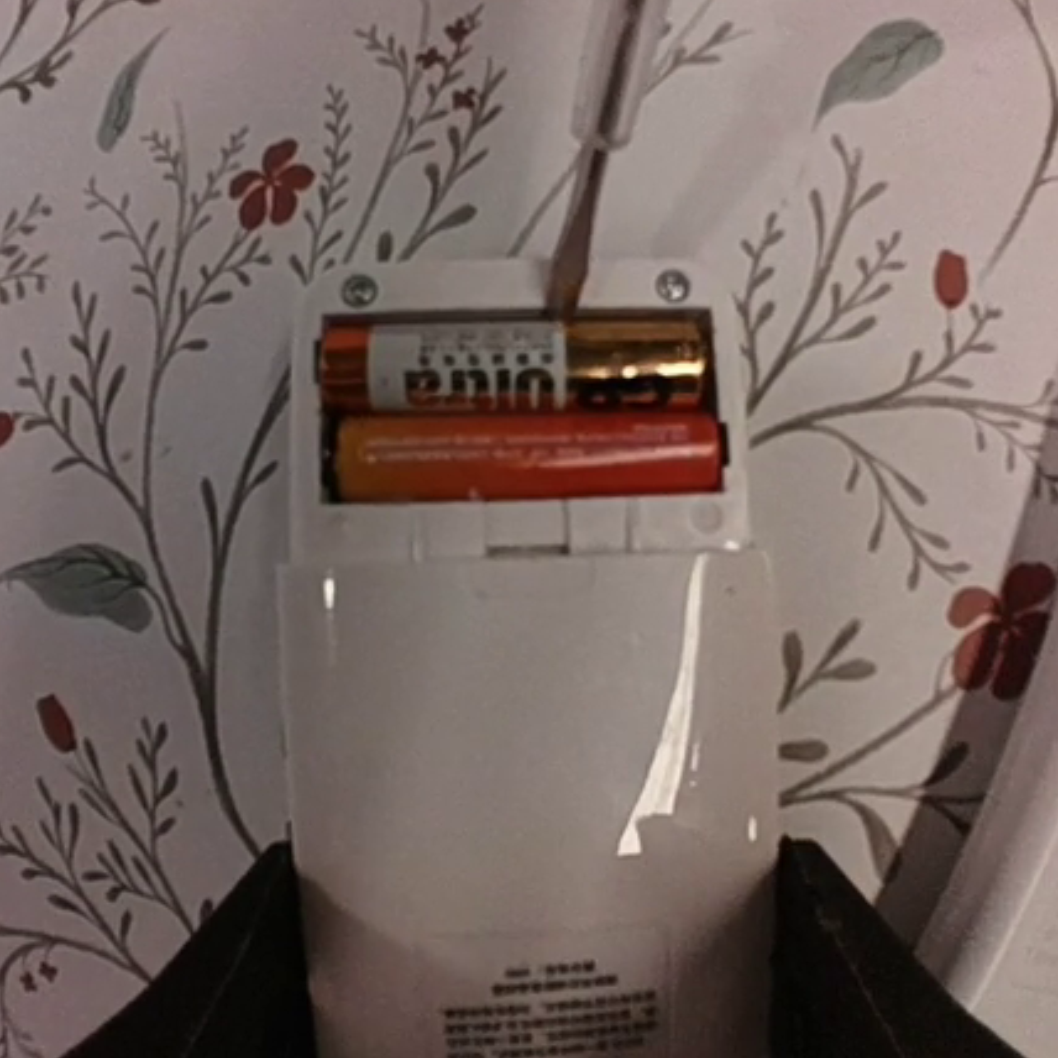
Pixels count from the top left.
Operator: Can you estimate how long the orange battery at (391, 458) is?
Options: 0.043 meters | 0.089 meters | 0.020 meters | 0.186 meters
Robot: 0.043 meters
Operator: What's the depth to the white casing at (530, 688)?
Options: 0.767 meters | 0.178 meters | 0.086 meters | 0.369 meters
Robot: 0.086 meters
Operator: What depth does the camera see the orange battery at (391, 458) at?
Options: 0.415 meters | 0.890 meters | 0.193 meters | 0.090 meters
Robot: 0.090 meters
